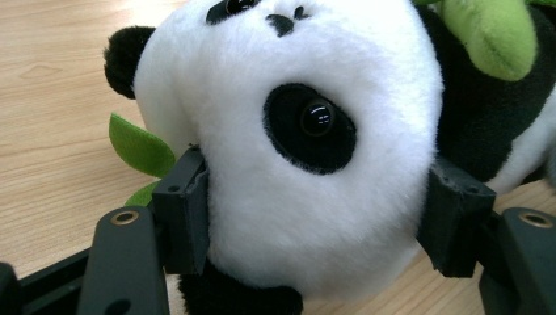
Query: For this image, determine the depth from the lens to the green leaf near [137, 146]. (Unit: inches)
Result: Somewhere near 4.2 in.
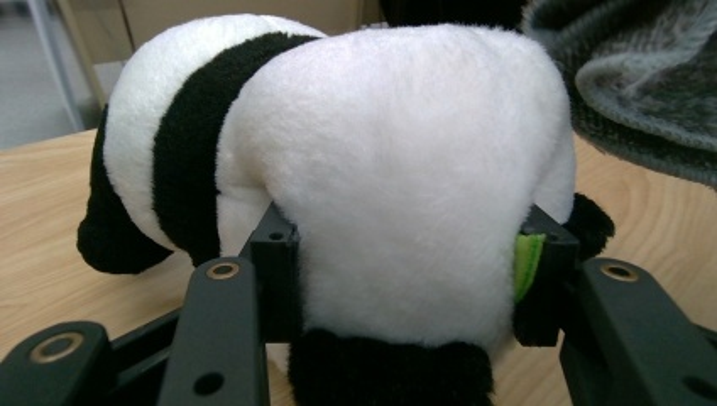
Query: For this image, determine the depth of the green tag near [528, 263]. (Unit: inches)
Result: Somewhere near 2.9 in.
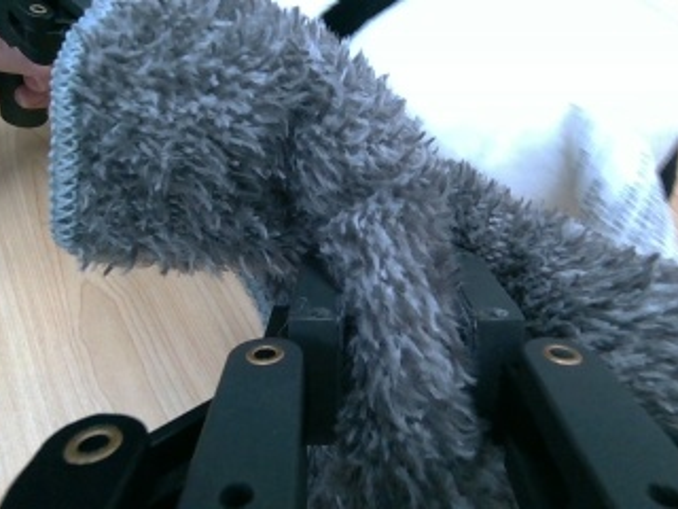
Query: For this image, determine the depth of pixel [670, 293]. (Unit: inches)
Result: Somewhere near 3.4 in.
